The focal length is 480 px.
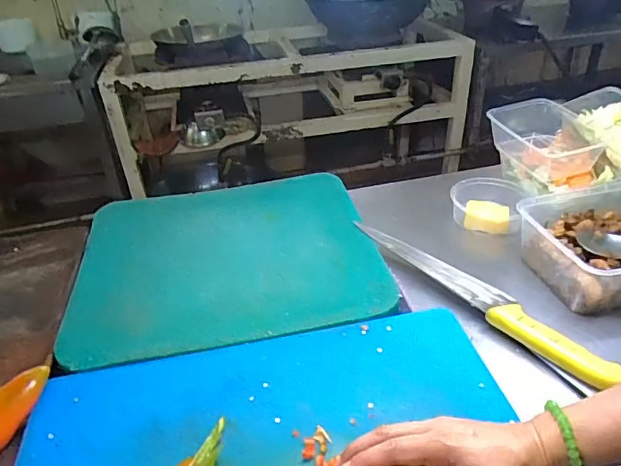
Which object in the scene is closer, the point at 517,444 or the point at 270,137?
the point at 517,444

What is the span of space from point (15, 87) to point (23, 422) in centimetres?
146.4

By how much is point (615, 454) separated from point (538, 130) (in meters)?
0.60

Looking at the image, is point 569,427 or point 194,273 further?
point 194,273

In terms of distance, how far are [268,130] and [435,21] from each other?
86.7 cm

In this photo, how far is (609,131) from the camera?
0.75 meters

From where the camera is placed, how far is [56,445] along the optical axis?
43.4 cm

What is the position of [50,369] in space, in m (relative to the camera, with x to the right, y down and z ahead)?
(-0.266, 0.140, 0.492)

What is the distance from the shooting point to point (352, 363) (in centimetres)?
50.2

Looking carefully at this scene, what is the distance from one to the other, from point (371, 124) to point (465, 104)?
1.277ft

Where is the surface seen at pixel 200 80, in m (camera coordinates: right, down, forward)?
(-0.368, -0.510, 1.606)

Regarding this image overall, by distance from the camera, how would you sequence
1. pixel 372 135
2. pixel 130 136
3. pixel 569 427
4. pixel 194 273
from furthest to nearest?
1. pixel 372 135
2. pixel 130 136
3. pixel 194 273
4. pixel 569 427

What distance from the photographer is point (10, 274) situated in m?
0.65

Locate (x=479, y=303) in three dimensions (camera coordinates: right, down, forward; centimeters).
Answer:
(19.6, 8.2, 55.7)

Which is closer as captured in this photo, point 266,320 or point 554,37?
point 266,320

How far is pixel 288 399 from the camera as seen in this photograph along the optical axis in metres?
0.47

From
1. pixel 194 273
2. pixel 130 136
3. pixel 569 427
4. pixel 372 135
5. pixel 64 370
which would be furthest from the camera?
pixel 372 135

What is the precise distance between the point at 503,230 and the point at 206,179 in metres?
1.82

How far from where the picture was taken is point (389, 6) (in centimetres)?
184.3

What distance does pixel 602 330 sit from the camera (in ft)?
1.78

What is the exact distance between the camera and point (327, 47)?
84.26 inches

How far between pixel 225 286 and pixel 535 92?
2035 mm

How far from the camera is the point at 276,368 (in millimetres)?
497
